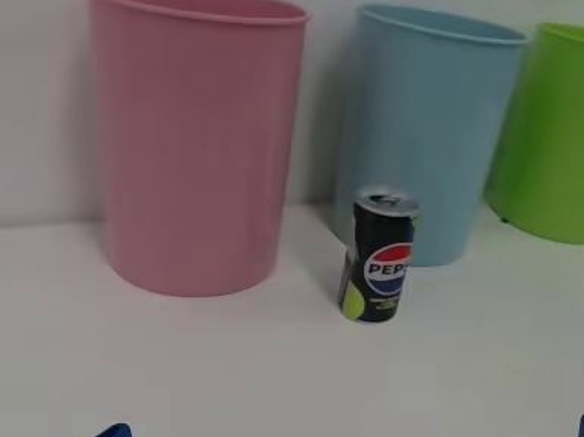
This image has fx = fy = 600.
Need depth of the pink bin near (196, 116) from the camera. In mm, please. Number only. 416
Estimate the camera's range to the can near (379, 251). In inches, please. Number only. 18.2
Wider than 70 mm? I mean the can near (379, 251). No.
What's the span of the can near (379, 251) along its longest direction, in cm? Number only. 11.1
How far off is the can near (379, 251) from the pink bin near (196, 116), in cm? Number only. 16.6
